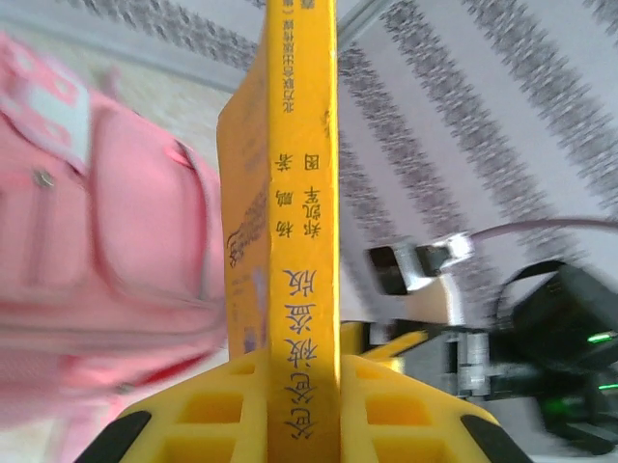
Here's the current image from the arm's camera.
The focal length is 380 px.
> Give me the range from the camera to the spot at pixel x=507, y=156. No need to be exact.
69 centimeters.
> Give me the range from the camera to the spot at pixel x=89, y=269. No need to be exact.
29 centimeters.
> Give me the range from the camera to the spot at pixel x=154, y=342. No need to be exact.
33 centimeters.
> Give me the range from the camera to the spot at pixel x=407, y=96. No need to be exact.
78 centimeters.
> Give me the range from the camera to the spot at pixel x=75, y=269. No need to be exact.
28 centimeters.
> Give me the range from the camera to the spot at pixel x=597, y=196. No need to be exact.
62 centimeters.
